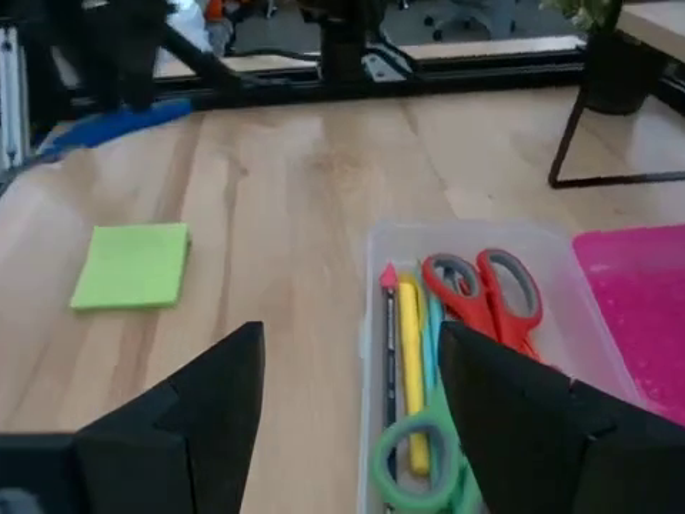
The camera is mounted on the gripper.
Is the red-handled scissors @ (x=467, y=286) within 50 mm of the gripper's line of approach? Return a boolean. False
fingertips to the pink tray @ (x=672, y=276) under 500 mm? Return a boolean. True
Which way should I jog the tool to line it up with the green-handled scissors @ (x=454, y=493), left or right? right
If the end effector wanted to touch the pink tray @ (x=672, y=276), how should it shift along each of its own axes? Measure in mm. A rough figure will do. 246 right, 68 down and 199 forward
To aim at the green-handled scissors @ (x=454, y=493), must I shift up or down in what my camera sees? down
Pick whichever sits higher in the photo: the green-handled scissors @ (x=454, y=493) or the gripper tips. The gripper tips
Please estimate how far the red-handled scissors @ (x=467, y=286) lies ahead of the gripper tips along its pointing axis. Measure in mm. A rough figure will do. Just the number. 185
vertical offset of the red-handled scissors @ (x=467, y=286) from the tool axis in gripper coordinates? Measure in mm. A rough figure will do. 70 down
